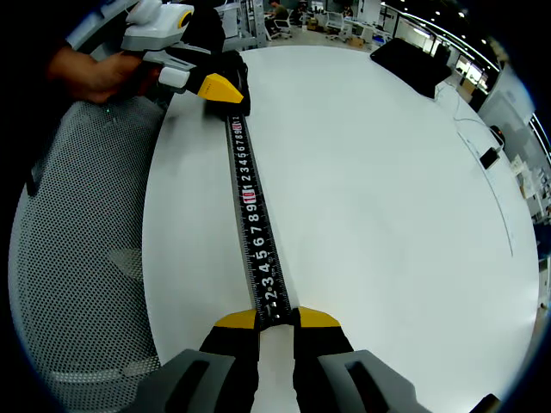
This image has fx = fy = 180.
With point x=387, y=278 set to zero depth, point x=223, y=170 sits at 4.4 cm.
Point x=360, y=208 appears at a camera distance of 15.3 cm.
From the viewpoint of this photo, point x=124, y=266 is 13.8 cm away.
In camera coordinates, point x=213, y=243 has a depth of 14.6 cm.
